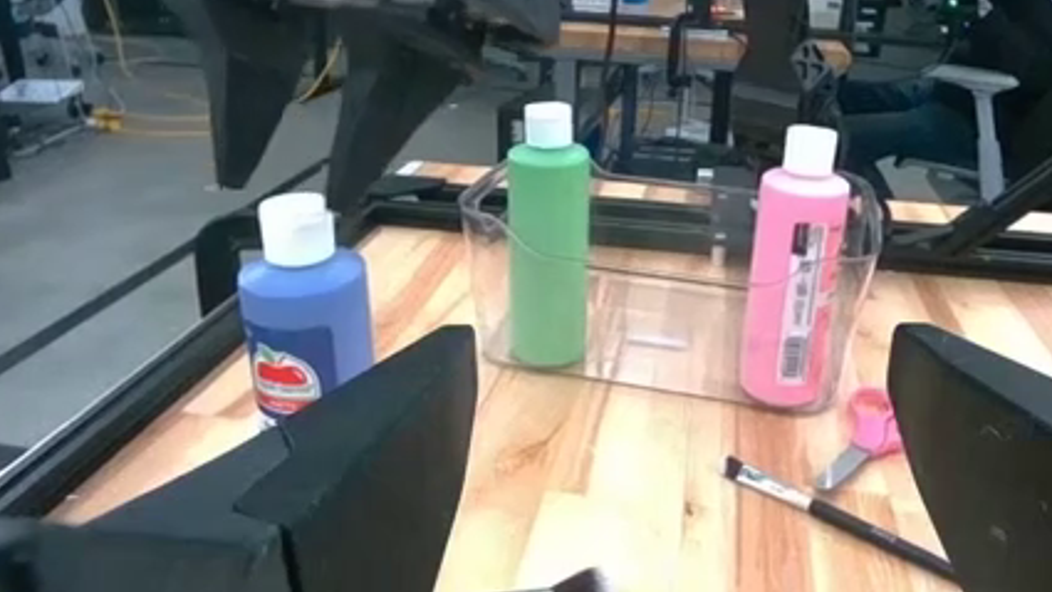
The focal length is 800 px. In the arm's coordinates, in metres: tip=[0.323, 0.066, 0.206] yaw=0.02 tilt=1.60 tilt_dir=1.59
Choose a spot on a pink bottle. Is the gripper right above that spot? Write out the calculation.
Pink bottle: pixel (803, 199)
Going straight down, the gripper lands: below the image
Offset right in the image ≈ 0.088 m
Offset up in the image ≈ 0.323 m
Image right, in the arm's axes = (cos(yaw), sin(yaw)) = (cos(0.02), sin(0.02)) = (1.000, 0.020)
Image up, in the arm's axes = (-sin(yaw), cos(yaw)) = (-0.020, 1.000)
Move = offset right × image right + offset up × image up = 0.088 × (1.000, 0.020) + 0.323 × (-0.020, 1.000) = (0.082, 0.325) m
Goal = tip + move = (0.323, 0.066) + (0.082, 0.325) = (0.405, 0.391) m
Distance to move = √(0.082² + 0.325²) = 0.335 m
Lined up (within 0.02 m)? 0.335 ≥ 0.02, so no
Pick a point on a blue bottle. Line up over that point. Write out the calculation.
Blue bottle: pixel (303, 286)
Going straight down, the gripper lands: below the image
Offset right in the image ≈ -0.133 m
Offset up in the image ≈ 0.189 m
Image right, in the arm's axes = (cos(yaw), sin(yaw)) = (cos(0.02), sin(0.02)) = (1.000, 0.020)
Image up, in the arm's axes = (-sin(yaw), cos(yaw)) = (-0.020, 1.000)
Move = offset right × image right + offset up × image up = -0.133 × (1.000, 0.020) + 0.189 × (-0.020, 1.000) = (-0.137, 0.186) m
Goal = tip + move = (0.323, 0.066) + (-0.137, 0.186) = (0.186, 0.252) m
Distance to move = √((-0.137)² + 0.186²) = 0.231 m
Lined up before moving (within 0.02 m)? 0.231 ≥ 0.02, so no
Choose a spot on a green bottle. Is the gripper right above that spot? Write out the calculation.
Green bottle: pixel (550, 162)
Going straight down, the gripper lands: below the image
Offset right in the image ≈ -0.052 m
Offset up in the image ≈ 0.352 m
Image right, in the arm's axes = (cos(yaw), sin(yaw)) = (cos(0.02), sin(0.02)) = (1.000, 0.020)
Image up, in the arm's axes = (-sin(yaw), cos(yaw)) = (-0.020, 1.000)
Move = offset right × image right + offset up × image up = -0.052 × (1.000, 0.020) + 0.352 × (-0.020, 1.000) = (-0.059, 0.351) m
Goal = tip + move = (0.323, 0.066) + (-0.059, 0.351) = (0.264, 0.417) m
Distance to move = √((-0.059)² + 0.351²) = 0.356 m
Lined up (within 0.02 m)? 0.356 ≥ 0.02, so no
